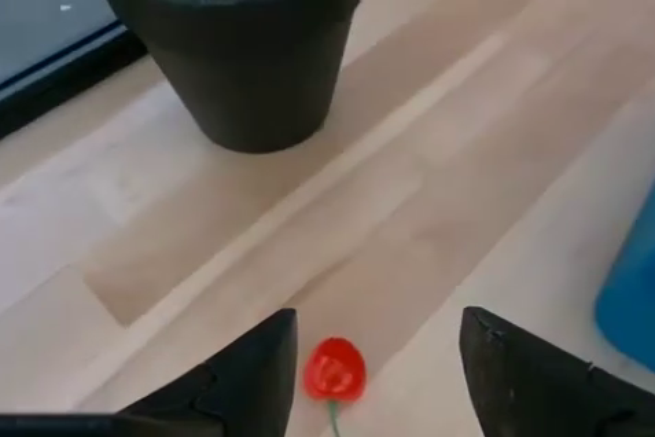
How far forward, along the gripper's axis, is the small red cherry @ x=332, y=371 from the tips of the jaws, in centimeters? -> 4.8 centimeters
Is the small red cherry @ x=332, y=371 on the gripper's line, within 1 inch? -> no
